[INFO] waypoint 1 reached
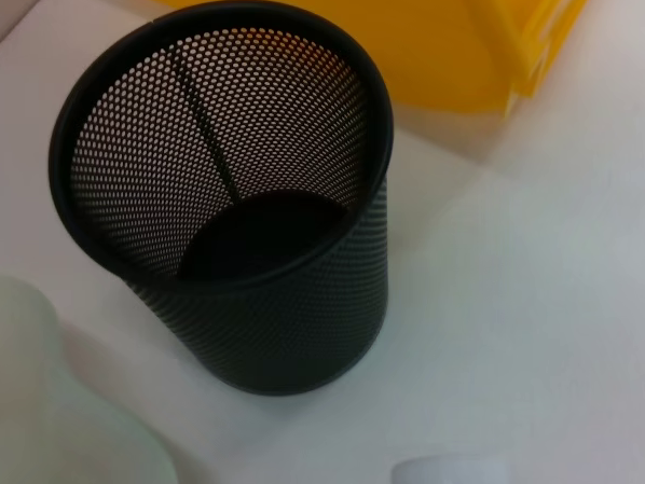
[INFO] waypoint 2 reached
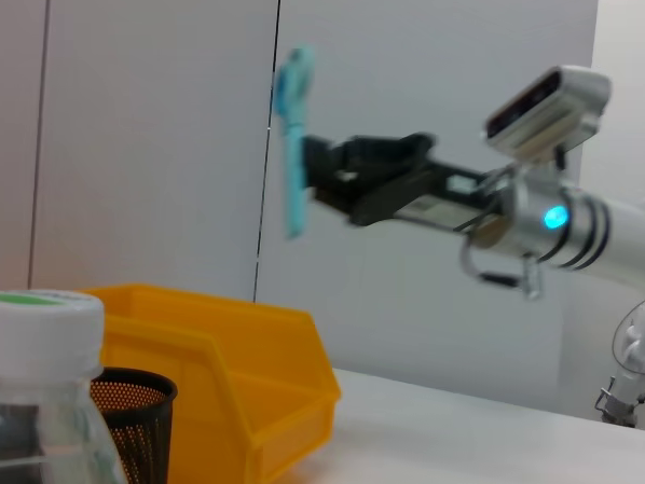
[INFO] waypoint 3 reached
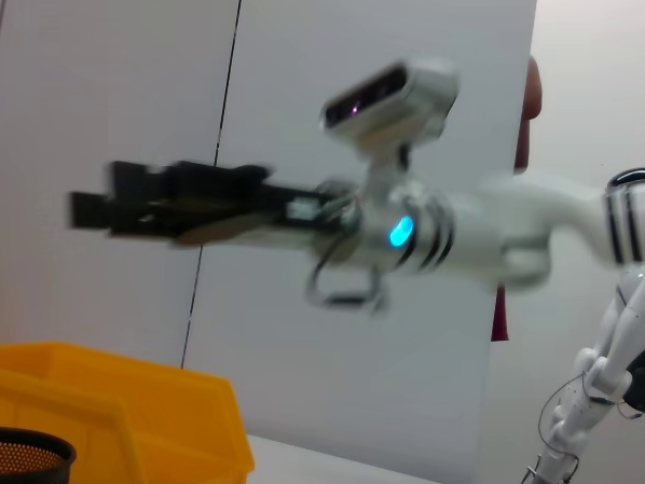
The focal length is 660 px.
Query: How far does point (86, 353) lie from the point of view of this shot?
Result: 0.558 metres.
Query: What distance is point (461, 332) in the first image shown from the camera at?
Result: 0.236 metres.
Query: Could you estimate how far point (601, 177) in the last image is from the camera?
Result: 2.314 metres.
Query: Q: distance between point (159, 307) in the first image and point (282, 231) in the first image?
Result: 0.093 metres.
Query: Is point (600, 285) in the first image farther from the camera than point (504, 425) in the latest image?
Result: No.
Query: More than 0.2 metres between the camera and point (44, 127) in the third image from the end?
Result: Yes.
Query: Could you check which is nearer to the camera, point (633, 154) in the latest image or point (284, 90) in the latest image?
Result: Point (284, 90) in the latest image.
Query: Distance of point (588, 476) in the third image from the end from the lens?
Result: 0.213 metres.
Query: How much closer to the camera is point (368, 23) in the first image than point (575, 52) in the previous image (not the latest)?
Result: 0.542 metres.
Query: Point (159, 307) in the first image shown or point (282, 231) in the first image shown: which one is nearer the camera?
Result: Point (159, 307) in the first image shown.
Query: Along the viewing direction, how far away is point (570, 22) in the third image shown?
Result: 2.362 metres.
